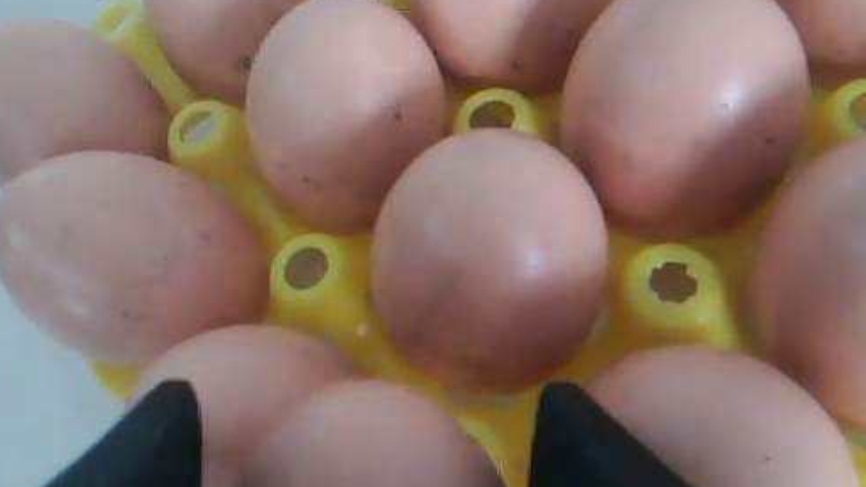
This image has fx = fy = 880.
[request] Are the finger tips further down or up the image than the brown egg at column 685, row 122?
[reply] The finger tips are further down in the image.
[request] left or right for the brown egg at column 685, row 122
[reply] The brown egg at column 685, row 122 lies to the gripper's right.
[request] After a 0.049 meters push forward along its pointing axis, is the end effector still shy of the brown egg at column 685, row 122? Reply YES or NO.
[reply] NO
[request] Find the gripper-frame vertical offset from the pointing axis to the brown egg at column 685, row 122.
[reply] The up/down offset of the brown egg at column 685, row 122 from the tool axis, in the tool frame, is 0.035 meters up.
